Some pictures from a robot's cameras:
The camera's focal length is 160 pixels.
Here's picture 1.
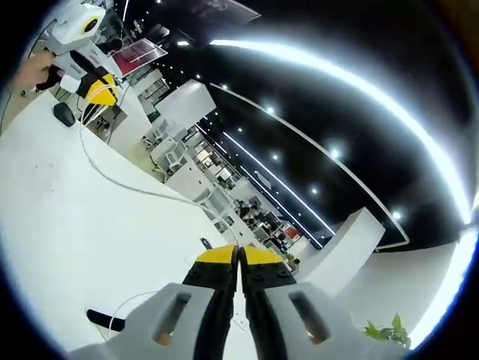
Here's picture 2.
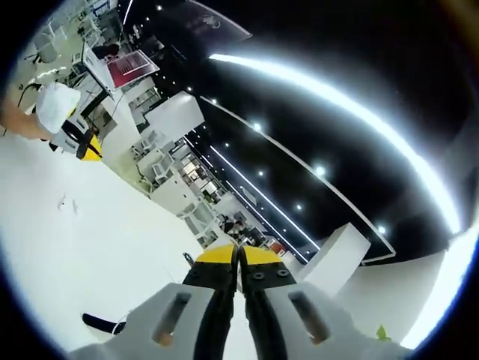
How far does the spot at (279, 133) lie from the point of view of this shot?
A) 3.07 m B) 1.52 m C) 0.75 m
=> A) 3.07 m
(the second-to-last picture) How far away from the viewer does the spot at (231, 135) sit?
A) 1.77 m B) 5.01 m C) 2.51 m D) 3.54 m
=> B) 5.01 m
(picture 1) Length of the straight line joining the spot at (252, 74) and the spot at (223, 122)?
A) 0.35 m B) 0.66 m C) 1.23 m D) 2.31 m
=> D) 2.31 m
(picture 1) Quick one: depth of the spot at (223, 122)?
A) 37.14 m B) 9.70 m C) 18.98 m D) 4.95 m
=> D) 4.95 m
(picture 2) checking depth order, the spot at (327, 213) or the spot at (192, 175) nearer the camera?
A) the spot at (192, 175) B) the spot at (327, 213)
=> B) the spot at (327, 213)
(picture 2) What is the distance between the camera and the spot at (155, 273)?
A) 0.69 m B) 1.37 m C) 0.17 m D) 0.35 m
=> D) 0.35 m
